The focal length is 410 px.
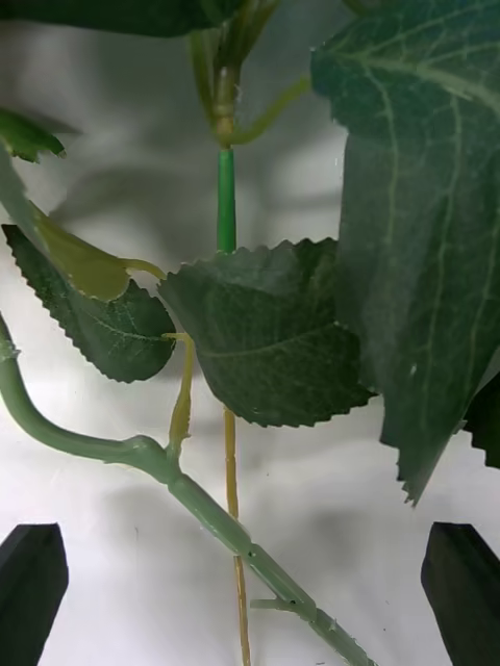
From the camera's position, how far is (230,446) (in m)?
0.118

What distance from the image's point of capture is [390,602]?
139mm

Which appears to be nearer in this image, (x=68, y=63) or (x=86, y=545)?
(x=68, y=63)

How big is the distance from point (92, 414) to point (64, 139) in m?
0.076

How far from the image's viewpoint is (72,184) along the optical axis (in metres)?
0.105

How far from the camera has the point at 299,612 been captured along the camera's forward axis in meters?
0.113

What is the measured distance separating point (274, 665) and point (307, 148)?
0.573 ft

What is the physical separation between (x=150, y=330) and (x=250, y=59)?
0.228 ft

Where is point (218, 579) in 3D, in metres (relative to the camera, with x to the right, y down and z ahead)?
(-0.010, 0.084, 0.138)

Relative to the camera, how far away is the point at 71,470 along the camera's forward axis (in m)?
0.128

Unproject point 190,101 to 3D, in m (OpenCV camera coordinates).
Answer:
(-0.014, -0.057, 0.100)

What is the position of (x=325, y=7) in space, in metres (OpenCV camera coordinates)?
(0.018, -0.076, 0.094)

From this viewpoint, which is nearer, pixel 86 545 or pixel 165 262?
pixel 165 262

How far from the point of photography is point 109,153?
0.103 metres

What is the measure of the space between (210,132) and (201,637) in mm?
165

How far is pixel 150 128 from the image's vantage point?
0.102m

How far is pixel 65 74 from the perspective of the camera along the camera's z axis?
9.9cm

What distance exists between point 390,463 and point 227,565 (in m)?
0.064

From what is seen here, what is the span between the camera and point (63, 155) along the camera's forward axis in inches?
4.07

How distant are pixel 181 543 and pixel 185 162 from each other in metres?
0.118

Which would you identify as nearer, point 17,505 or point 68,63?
point 68,63
